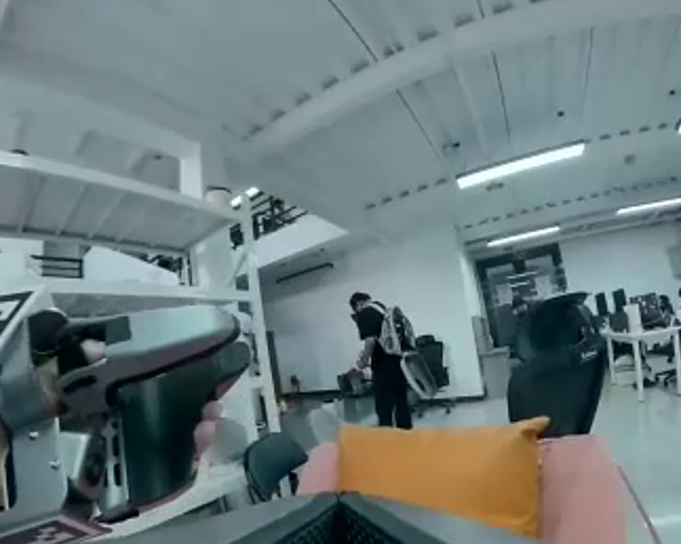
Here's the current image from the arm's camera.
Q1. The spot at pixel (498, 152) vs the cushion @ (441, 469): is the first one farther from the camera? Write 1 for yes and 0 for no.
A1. 1

